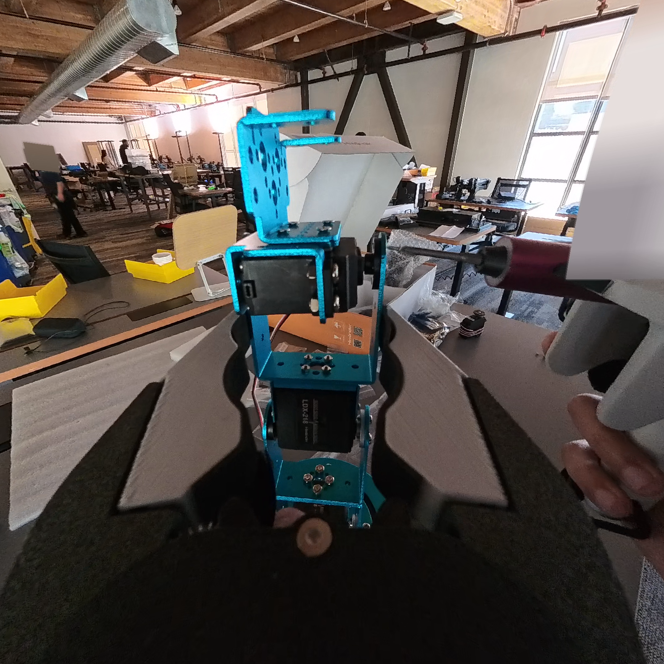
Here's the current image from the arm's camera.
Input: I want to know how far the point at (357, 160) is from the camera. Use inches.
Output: 26.0 inches
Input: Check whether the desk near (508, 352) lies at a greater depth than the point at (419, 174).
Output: nope
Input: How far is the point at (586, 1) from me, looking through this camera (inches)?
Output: 167.0 inches
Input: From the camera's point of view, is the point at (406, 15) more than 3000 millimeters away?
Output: yep
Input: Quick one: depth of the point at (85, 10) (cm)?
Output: 486.2 centimeters
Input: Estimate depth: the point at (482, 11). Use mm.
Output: 4142 millimeters
